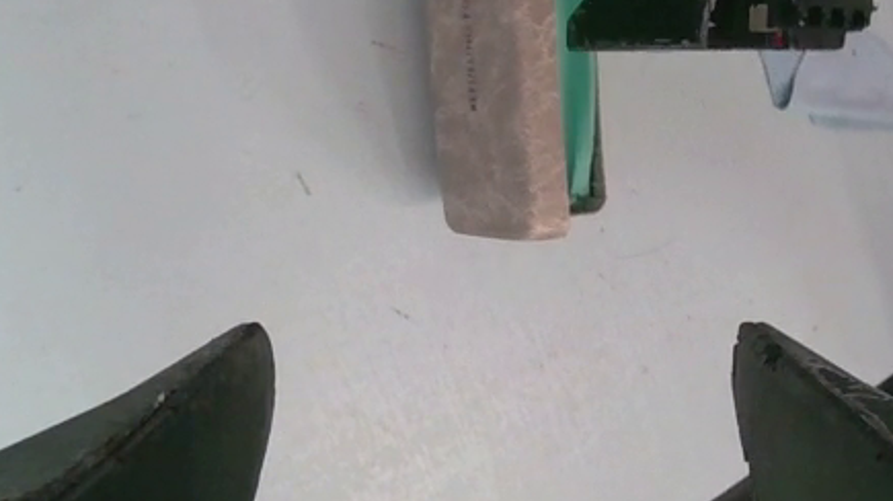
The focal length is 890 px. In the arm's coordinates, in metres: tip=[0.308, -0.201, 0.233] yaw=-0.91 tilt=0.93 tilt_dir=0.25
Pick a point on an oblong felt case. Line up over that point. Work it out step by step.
Oblong felt case: at (489, 29)
Spot straight below the gripper: (240, 260)
Error right in the image ≈ 0.076 m
Error up in the image ≈ 0.085 m
Image right, in the arm's axes = (cos(yaw), sin(yaw)) = (cos(-0.91), sin(-0.91)) = (0.614, -0.790)
Image up, in the arm's axes = (-sin(yaw), cos(yaw)) = (0.790, 0.614)
Move = error right × image right + error up × image up = 0.076 × (0.614, -0.790) + 0.085 × (0.790, 0.614) = (0.114, -0.008) m
New position = tip + move = (0.308, -0.201) + (0.114, -0.008) = (0.422, -0.209) m
Distance to move = √(0.114² + (-0.008)²) = 0.114 m
Lined up already (within 0.02 m)? 0.114 ≥ 0.02, so no
